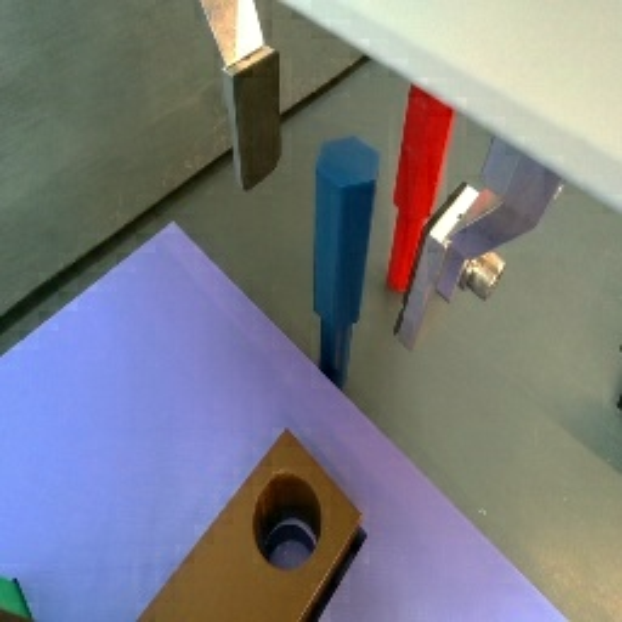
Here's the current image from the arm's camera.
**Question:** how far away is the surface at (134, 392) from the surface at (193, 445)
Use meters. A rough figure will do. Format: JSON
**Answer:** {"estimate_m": 0.03}

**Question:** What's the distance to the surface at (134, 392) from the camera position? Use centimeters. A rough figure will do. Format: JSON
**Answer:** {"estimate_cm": 14}

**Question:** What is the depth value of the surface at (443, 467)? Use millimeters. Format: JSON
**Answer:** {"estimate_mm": 178}

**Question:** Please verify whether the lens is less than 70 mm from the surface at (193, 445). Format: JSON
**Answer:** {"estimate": false}

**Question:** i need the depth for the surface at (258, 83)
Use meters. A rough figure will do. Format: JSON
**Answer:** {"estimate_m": 0.15}

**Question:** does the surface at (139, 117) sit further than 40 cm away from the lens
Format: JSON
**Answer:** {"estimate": false}

